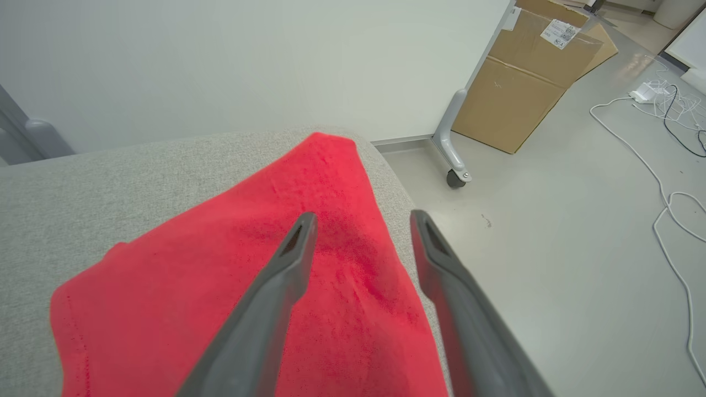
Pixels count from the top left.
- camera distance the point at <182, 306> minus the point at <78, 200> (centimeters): -7.2
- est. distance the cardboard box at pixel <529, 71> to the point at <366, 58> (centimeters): 54.4
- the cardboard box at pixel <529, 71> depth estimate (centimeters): 80.5
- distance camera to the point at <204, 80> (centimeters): 52.5
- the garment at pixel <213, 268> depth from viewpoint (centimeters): 17.7
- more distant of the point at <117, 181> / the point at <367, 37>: point at <367, 37>
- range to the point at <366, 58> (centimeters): 61.0
